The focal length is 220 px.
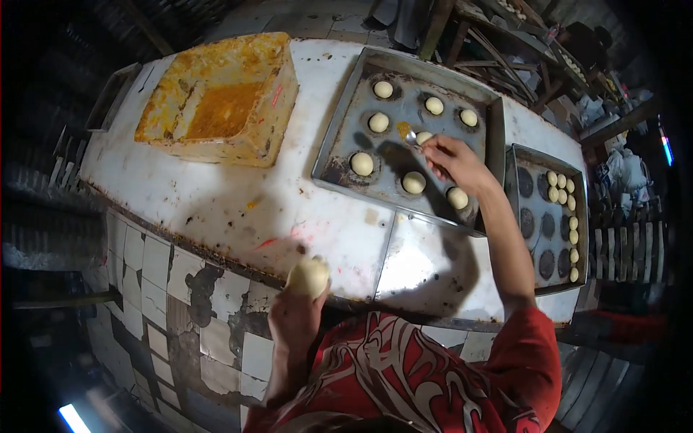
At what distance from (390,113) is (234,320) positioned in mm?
1542

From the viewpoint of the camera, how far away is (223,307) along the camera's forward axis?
4.294 feet

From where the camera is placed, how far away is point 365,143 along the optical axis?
1.634ft

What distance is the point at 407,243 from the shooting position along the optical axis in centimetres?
47.5

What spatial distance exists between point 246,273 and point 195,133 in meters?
0.421

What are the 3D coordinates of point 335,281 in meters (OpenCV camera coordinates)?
(-0.014, 0.139, 0.467)

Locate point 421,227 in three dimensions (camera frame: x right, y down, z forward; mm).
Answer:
(181, 22, 478)

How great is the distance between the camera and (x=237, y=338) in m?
1.293

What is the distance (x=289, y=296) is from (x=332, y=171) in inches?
11.53

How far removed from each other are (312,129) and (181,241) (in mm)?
463

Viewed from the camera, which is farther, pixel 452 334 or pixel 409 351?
pixel 452 334

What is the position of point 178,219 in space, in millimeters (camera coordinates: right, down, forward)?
(-454, 5, 490)

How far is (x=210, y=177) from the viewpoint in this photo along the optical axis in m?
0.503

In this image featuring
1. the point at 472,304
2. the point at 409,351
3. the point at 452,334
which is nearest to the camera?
the point at 409,351

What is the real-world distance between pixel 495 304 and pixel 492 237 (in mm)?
279

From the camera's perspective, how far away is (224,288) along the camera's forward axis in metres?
1.338

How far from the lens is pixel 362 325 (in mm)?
422

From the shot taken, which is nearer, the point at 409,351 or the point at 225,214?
the point at 409,351

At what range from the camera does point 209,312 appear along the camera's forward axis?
4.273 feet

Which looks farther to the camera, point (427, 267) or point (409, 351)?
point (427, 267)

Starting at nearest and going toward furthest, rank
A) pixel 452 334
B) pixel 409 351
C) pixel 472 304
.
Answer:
pixel 409 351 → pixel 472 304 → pixel 452 334

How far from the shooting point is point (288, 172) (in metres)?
0.500

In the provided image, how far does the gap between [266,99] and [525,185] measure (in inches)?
27.16
